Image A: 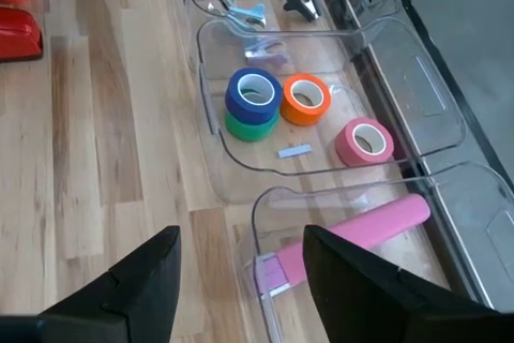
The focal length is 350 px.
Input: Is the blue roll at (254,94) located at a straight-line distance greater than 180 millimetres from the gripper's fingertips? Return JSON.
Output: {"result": true}
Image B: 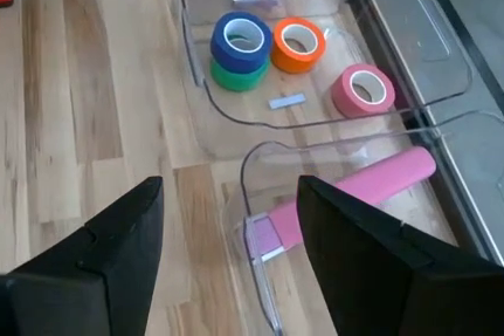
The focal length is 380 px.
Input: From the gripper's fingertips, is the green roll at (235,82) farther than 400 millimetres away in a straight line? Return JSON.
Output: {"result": false}
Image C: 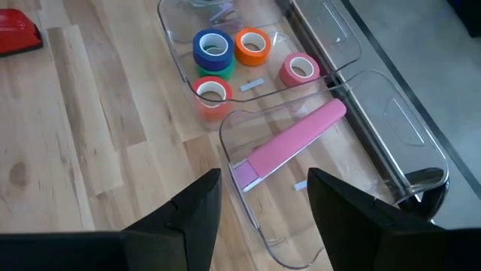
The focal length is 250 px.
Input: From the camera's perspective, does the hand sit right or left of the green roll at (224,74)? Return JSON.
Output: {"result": "right"}
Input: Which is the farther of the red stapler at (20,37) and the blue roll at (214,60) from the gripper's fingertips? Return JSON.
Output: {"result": "red stapler"}
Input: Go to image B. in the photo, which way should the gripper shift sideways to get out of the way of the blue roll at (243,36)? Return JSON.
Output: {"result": "left"}
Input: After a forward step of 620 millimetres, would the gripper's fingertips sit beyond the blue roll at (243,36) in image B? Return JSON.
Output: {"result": true}
